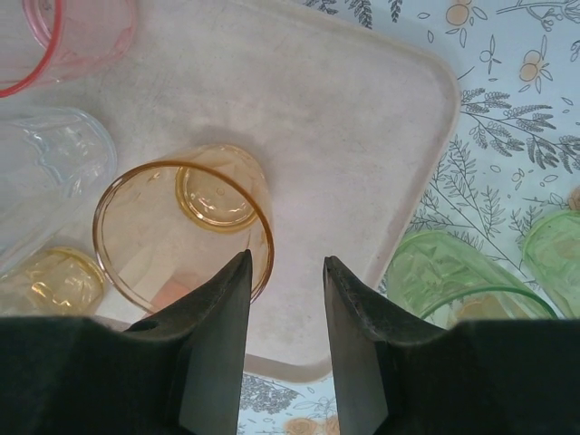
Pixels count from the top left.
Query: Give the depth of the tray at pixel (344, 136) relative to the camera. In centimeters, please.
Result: 23.1
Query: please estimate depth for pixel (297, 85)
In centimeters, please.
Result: 22.0
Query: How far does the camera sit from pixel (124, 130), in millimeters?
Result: 232
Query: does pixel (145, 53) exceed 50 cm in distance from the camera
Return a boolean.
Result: false
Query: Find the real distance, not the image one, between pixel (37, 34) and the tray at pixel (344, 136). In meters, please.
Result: 0.196
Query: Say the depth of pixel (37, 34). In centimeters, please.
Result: 21.1
